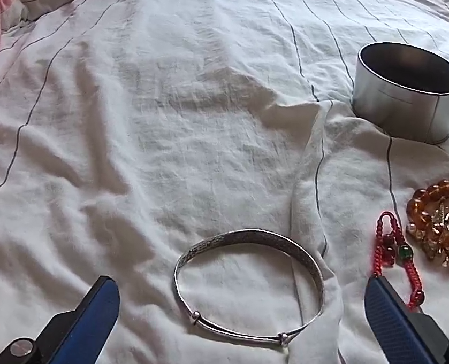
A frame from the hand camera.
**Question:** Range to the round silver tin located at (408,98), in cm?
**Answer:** About 21 cm.

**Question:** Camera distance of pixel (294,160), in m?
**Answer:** About 0.19 m.

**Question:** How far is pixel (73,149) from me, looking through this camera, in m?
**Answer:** About 0.20 m.

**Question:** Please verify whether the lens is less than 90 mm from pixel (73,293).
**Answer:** No.

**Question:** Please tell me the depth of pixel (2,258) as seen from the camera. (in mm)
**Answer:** About 141 mm.

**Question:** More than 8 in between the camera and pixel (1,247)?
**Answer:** No.

